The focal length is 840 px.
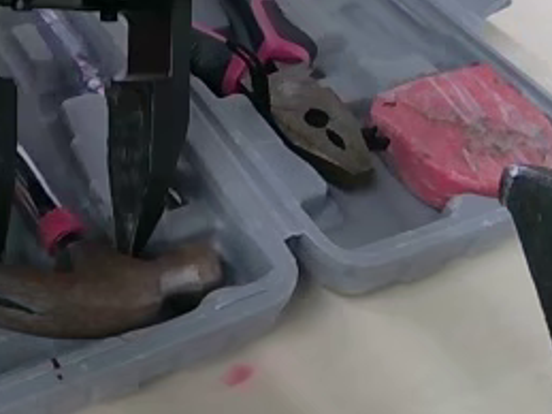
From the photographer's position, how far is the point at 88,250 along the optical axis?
0.226 m

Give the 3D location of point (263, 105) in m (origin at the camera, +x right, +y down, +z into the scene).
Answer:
(-0.005, -0.035, 0.285)

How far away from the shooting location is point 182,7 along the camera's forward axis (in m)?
0.222

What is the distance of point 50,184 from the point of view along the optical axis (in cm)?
24.6

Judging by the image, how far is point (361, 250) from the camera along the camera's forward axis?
0.812 feet

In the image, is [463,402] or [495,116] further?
[495,116]

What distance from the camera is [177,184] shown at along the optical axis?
255 mm

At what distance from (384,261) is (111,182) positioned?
81 mm

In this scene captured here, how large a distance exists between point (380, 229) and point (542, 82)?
123 mm

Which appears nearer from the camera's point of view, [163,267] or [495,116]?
[163,267]

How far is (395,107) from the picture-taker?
0.952ft

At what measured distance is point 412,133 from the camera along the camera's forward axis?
0.283 m

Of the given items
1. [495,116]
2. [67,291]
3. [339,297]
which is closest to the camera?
[67,291]

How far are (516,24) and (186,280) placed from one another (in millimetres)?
216

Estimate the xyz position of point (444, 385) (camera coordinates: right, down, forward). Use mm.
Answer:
(45, 48, 240)

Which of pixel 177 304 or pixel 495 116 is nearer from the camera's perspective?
pixel 177 304

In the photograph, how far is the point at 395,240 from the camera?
0.828ft

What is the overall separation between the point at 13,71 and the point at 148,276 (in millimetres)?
109

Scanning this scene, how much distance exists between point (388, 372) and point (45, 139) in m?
0.126

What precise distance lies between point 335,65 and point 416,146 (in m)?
0.048

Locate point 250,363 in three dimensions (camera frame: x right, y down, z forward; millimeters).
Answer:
(-8, 43, 233)

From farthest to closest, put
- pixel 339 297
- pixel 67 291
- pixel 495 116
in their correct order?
1. pixel 495 116
2. pixel 339 297
3. pixel 67 291

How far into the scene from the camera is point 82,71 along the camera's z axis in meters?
0.287
